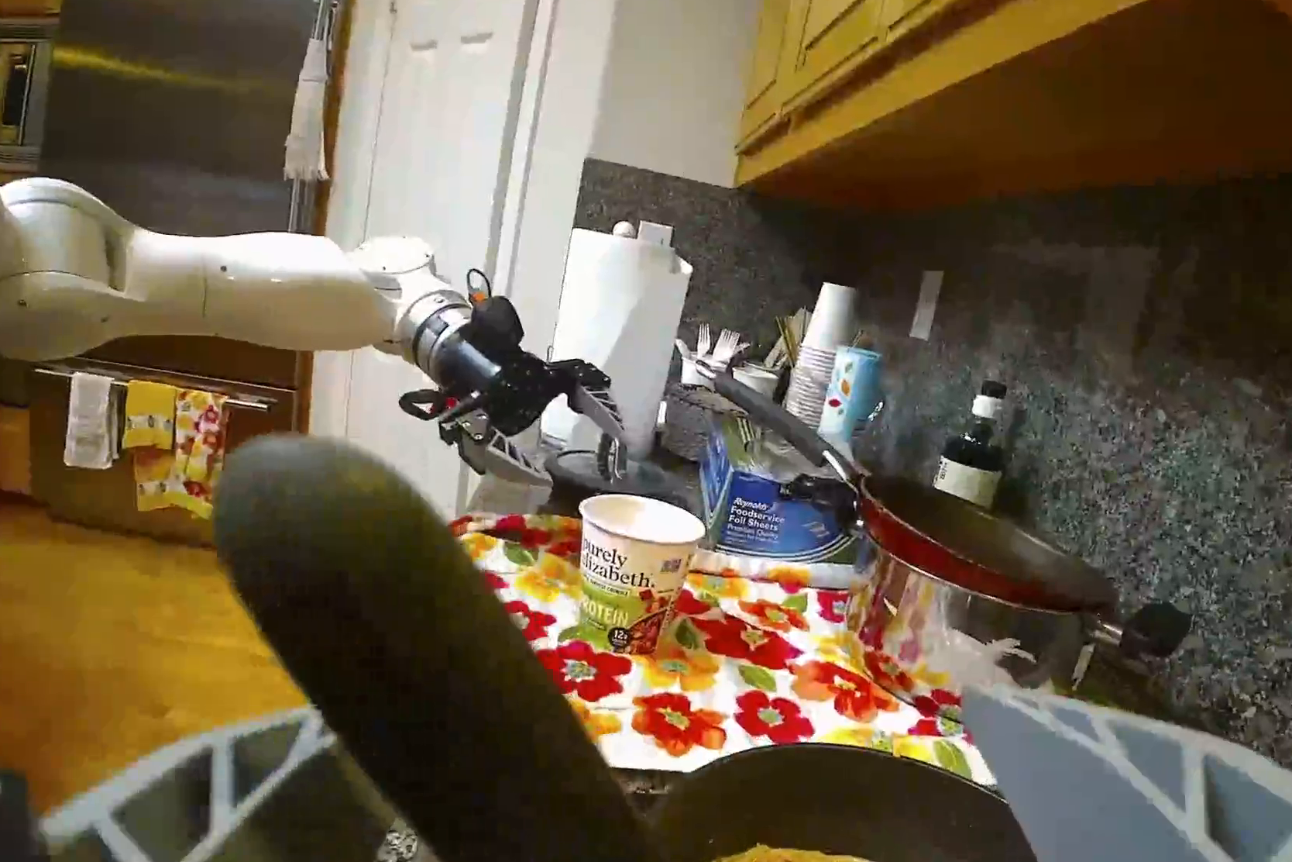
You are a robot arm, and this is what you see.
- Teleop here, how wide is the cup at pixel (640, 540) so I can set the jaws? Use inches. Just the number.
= 2.9
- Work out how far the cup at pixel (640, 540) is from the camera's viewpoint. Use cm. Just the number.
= 50.6
